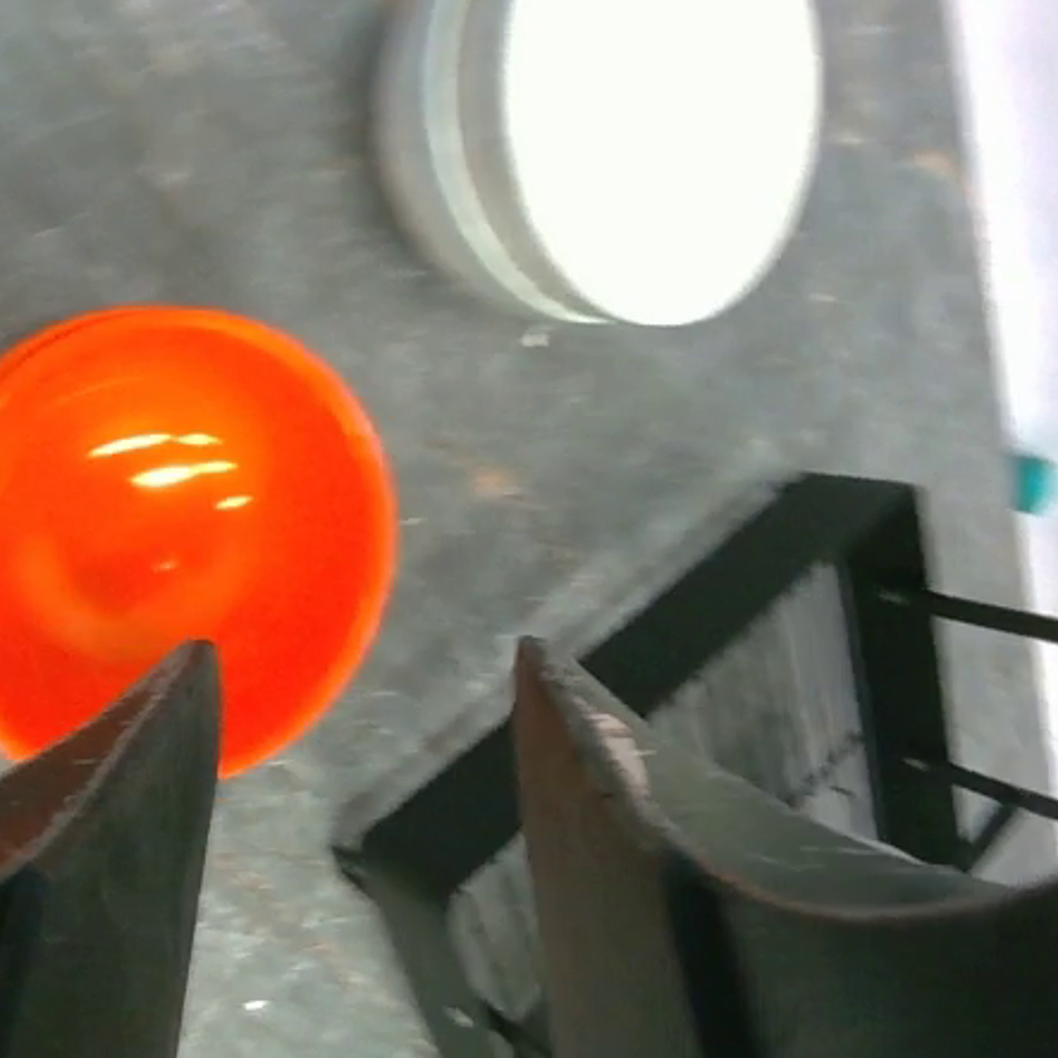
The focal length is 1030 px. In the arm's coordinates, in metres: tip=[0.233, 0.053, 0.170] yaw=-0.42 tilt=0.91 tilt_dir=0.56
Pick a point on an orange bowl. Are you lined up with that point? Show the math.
Orange bowl: pixel (154, 505)
Going straight down, the gripper lands at: (54, 540)
Error right in the picture ~ 0.025 m
Error up in the picture ~ 0.007 m
Picture right, in the arm's axes = (cos(yaw), sin(yaw)) = (cos(-0.42), sin(-0.42)) = (0.913, -0.408)
Picture up, in the arm's axes = (-sin(yaw), cos(yaw)) = (0.408, 0.913)
Move = error right * picture right + error up * picture up = 0.025 * (0.913, -0.408) + 0.007 * (0.408, 0.913) = (0.026, -0.004) m
New position = tip + move = (0.233, 0.053) + (0.026, -0.004) = (0.259, 0.049) m
Distance to move = sqrt(0.026**2 + (-0.004)**2) = 0.026 m
Lined up (within 0.02 m)? 0.026 >= 0.02, so no
